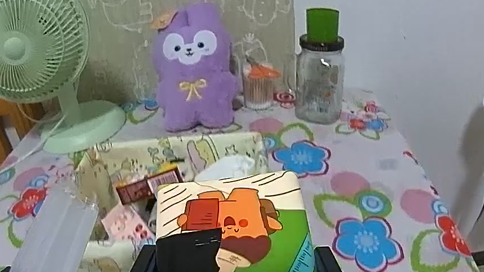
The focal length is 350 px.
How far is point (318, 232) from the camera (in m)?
0.381
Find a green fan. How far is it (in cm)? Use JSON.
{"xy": [24, 30], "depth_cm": 39.2}
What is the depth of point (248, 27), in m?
0.620
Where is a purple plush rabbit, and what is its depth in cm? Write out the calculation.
Pixel: (196, 84)
Opposite edges: (156, 71), (229, 62)
Span in pixels = sqrt((229 - 156)**2 + (71 - 62)**2) = 74 px
Physical span ~ 12.5 cm
Distance = focal length * physical span / span in pixels = 350 * 12.5 / 74 = 59.1 cm
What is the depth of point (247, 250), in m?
0.105
